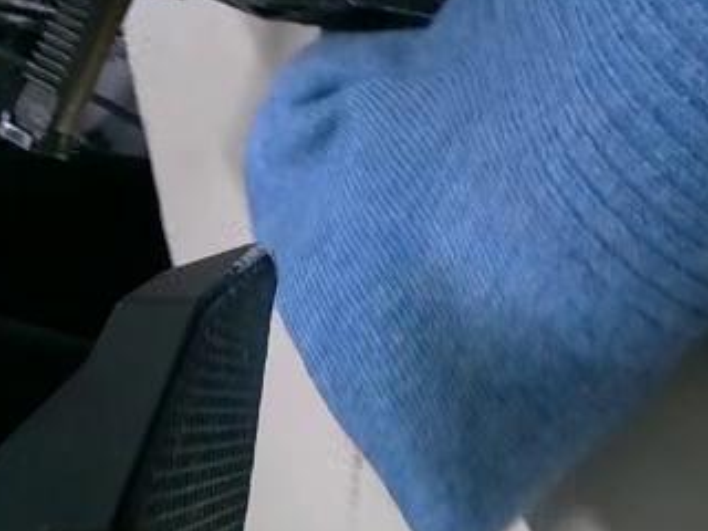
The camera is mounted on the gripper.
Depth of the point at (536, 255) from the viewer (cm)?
9.4 centimeters
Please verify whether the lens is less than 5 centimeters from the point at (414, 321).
No
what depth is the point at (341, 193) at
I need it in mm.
132 millimeters
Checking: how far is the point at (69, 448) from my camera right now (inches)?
2.6 inches
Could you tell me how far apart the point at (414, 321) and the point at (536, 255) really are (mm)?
23 millimeters
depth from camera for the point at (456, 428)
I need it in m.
0.105 meters
